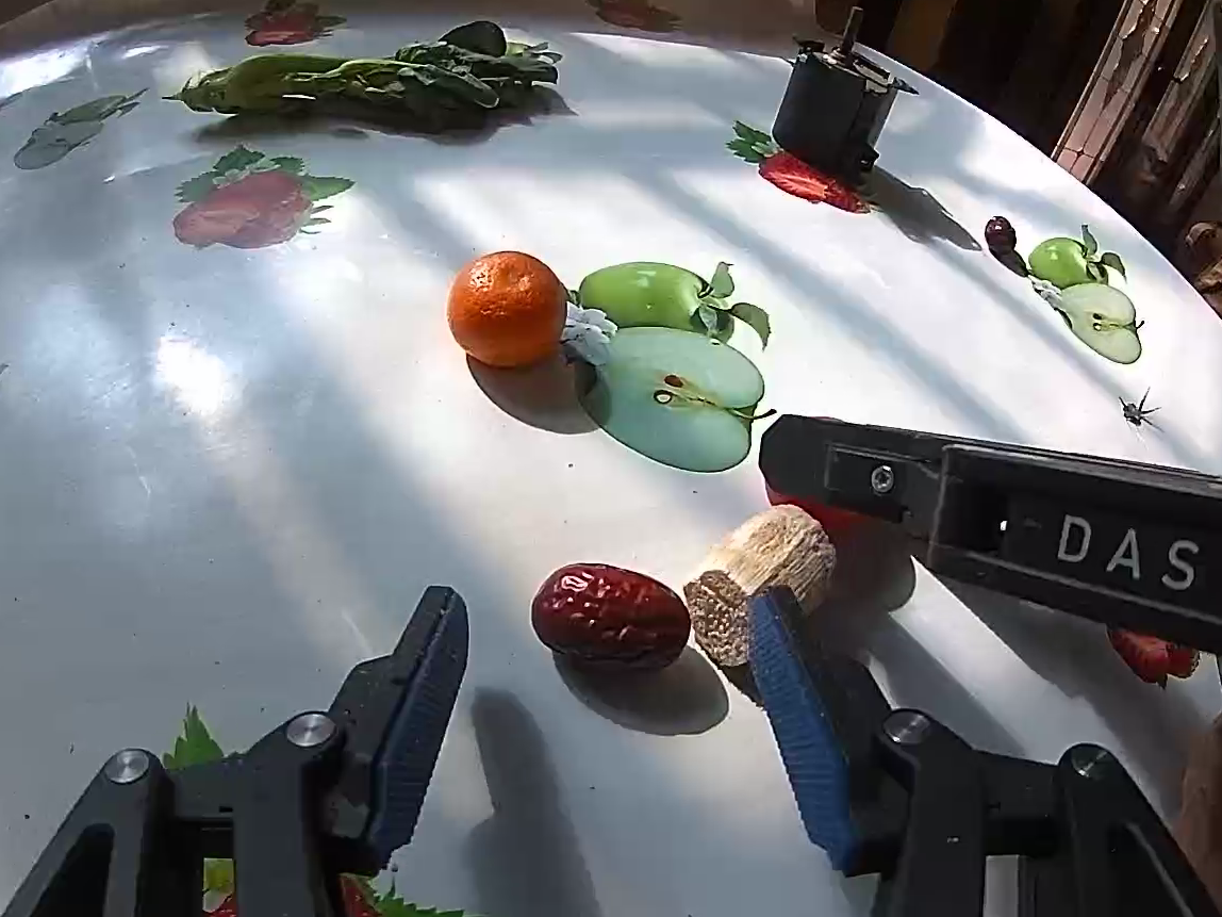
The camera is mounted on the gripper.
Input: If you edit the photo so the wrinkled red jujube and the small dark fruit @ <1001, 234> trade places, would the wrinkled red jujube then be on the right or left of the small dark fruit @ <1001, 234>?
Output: right
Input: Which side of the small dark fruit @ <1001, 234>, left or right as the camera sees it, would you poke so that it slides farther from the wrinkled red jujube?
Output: left
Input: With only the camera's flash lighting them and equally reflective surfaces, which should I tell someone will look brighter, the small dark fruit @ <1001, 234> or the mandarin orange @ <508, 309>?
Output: the mandarin orange
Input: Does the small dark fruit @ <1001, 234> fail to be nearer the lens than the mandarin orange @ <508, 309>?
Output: yes
